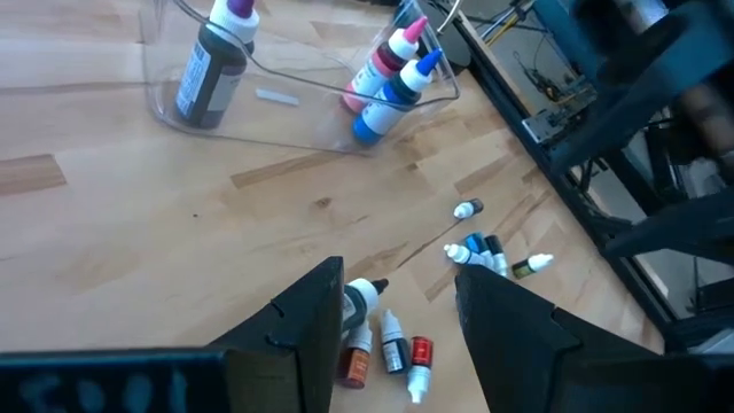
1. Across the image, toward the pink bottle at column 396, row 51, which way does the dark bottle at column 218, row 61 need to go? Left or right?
right
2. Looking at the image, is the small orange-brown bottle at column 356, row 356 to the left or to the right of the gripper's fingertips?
left
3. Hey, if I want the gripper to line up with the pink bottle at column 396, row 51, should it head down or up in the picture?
up
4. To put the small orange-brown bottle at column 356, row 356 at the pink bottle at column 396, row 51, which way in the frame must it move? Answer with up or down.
up
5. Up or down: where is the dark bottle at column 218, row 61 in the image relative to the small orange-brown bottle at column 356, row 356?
up
